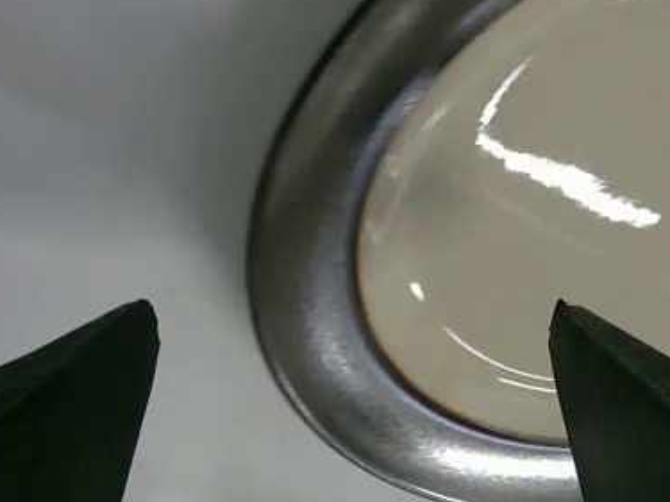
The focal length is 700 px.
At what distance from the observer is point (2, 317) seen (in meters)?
0.209

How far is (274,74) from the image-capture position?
16.1cm

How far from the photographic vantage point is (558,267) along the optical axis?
19.6cm

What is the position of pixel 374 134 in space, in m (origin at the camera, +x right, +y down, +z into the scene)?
(0.009, -0.025, 0.148)

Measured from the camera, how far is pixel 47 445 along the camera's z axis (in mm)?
105

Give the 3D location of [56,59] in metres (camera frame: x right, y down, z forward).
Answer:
(-0.062, -0.043, 0.159)

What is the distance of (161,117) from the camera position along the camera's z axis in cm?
16.8

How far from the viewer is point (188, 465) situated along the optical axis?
0.257 metres

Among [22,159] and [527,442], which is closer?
[22,159]

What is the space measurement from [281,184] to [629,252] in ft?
0.349

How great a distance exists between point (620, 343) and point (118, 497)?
0.094 meters

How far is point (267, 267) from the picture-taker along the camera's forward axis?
16.3 cm

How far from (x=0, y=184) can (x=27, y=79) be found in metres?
0.032

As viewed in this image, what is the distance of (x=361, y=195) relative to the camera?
16.1 centimetres

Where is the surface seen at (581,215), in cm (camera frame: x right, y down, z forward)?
(6.6, -1.0, 18.3)

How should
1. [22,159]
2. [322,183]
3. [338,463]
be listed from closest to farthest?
1. [322,183]
2. [22,159]
3. [338,463]

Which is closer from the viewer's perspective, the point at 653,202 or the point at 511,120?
the point at 511,120

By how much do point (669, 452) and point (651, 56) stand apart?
9.8 centimetres

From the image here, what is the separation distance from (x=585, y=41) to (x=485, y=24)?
26 millimetres

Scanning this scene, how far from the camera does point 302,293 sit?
173 millimetres

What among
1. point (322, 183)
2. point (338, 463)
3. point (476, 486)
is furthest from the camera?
point (338, 463)

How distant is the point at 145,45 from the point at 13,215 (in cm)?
6.2
